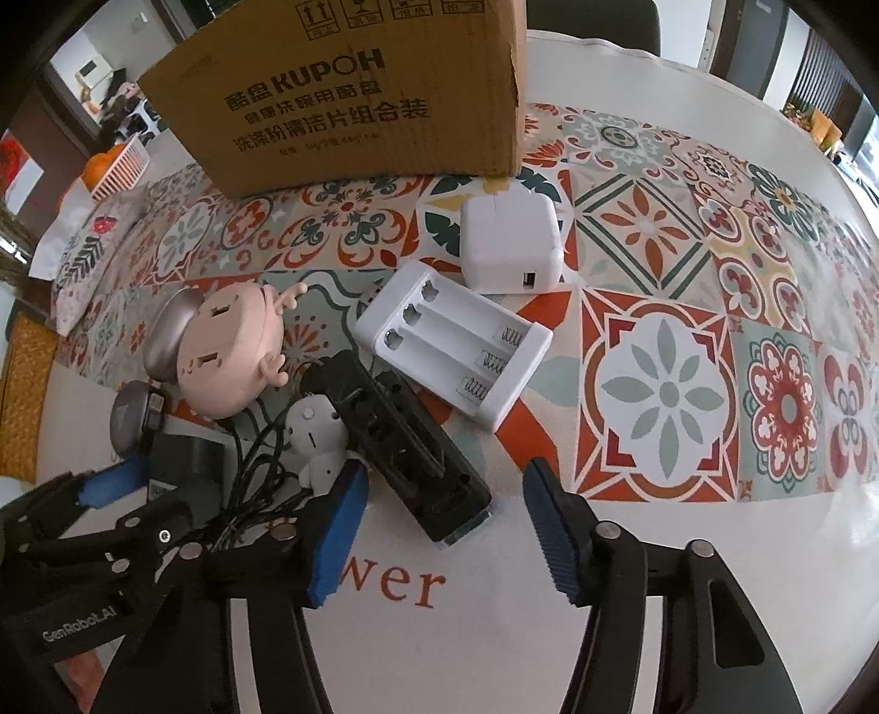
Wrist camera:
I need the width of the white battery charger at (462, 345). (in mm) Probably around 46 mm.
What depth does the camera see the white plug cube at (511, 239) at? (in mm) Around 130 mm.
